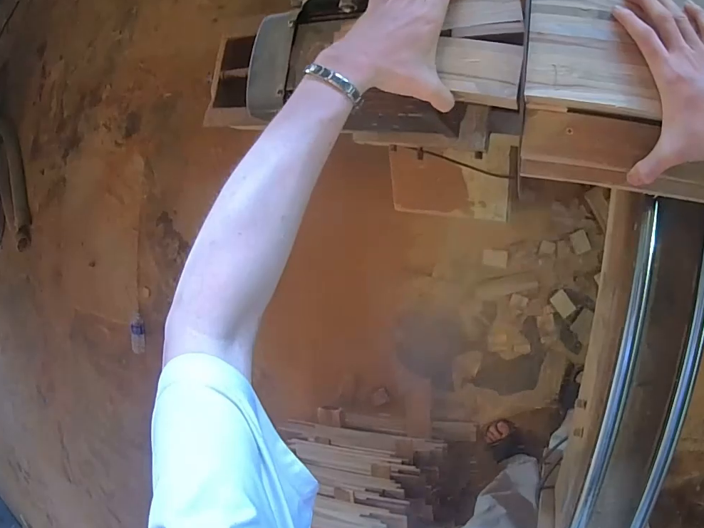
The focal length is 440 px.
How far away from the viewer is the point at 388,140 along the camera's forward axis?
2.605 feet

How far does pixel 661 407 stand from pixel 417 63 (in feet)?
1.803

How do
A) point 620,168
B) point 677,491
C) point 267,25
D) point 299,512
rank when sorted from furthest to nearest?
point 677,491
point 267,25
point 620,168
point 299,512

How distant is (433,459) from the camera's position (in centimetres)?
104.9

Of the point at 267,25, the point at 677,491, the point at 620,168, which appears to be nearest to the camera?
the point at 620,168

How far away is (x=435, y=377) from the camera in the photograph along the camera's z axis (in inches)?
48.44

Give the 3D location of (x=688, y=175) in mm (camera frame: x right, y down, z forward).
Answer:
(314, -87, 320)

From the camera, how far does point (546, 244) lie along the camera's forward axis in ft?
3.554

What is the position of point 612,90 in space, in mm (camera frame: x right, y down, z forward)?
(218, -152, 308)

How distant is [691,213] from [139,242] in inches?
74.51

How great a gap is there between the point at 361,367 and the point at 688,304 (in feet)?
3.278

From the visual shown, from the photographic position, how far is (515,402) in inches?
45.38

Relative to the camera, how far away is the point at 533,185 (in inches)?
43.22

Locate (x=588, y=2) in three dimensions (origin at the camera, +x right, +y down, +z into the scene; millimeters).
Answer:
(202, -240, 301)

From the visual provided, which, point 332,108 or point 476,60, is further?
point 476,60

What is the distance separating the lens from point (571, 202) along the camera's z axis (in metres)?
1.059

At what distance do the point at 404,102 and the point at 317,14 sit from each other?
0.612ft

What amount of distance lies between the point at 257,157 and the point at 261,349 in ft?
4.083

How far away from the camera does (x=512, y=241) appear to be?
3.622 ft

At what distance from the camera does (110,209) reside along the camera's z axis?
182.3 cm

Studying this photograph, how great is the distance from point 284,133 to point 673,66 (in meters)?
0.314

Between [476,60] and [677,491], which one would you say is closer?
[476,60]

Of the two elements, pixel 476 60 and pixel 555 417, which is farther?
pixel 555 417
